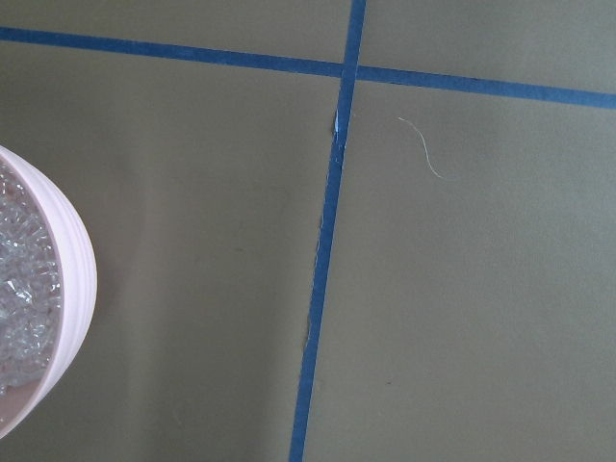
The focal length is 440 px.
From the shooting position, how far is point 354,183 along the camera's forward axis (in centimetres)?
32.2

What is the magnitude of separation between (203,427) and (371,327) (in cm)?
14.8

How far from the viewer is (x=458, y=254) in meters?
0.32

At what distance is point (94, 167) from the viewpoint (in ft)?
1.10

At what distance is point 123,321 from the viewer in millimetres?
337

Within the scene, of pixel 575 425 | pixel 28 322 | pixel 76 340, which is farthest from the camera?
pixel 575 425

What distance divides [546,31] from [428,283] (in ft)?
0.64

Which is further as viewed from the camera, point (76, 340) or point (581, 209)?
point (581, 209)

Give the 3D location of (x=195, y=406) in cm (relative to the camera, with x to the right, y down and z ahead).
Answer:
(-8.6, 13.4, 33.6)

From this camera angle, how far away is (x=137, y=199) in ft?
1.09

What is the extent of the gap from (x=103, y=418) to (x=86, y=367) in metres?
0.04

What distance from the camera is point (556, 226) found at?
0.31m

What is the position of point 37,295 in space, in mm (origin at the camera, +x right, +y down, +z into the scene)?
(-182, 44, 297)

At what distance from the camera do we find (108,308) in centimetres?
33.7

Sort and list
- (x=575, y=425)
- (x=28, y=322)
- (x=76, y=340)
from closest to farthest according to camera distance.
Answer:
(x=76, y=340) < (x=28, y=322) < (x=575, y=425)

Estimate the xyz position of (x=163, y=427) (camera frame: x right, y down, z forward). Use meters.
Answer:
(-0.111, 0.151, 0.338)

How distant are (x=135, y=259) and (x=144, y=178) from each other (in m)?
0.06

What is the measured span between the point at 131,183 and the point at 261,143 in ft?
0.34

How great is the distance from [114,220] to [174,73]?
119 millimetres

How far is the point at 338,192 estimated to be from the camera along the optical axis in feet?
1.06

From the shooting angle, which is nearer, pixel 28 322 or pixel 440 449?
pixel 28 322

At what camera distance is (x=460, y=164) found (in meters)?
0.32
